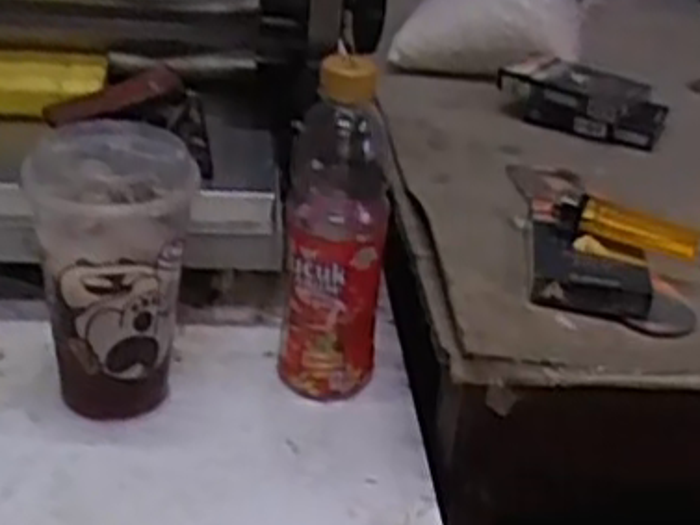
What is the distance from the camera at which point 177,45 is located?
0.80 metres

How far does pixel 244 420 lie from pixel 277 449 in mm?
29

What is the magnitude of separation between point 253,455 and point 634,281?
227 millimetres

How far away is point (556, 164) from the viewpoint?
83.5cm

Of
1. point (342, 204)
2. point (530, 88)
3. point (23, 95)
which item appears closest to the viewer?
point (342, 204)

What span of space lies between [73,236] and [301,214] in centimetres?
12.9

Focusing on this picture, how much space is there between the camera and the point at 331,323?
65.9cm

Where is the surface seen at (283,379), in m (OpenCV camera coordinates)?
(-0.040, 0.070, 0.693)

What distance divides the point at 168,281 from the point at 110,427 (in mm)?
94

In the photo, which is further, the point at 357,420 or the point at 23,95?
the point at 23,95

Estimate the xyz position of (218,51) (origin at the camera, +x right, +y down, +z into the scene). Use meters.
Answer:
(-0.090, -0.145, 0.796)

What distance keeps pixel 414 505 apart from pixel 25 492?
19.8 centimetres

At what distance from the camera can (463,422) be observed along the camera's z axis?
576mm

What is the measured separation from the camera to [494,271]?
631 millimetres

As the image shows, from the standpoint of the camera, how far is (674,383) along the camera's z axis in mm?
576

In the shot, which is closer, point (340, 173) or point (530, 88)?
point (340, 173)

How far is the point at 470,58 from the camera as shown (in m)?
1.01

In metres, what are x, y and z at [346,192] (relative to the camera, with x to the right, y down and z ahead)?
(-0.002, -0.041, 0.673)

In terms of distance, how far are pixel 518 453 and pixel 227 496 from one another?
15.1 centimetres

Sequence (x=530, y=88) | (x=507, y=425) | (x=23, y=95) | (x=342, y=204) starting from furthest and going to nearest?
(x=530, y=88) > (x=23, y=95) > (x=342, y=204) > (x=507, y=425)

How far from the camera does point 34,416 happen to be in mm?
649

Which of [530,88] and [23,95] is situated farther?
[530,88]

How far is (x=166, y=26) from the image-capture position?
30.82 inches
